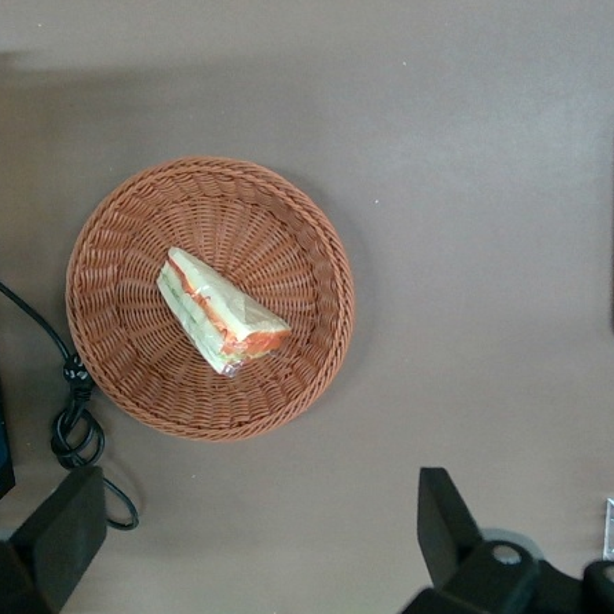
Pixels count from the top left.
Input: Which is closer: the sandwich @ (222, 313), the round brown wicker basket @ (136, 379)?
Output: The sandwich.
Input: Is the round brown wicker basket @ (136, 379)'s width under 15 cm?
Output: nope
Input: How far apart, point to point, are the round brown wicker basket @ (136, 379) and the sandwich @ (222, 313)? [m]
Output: ~0.160 m
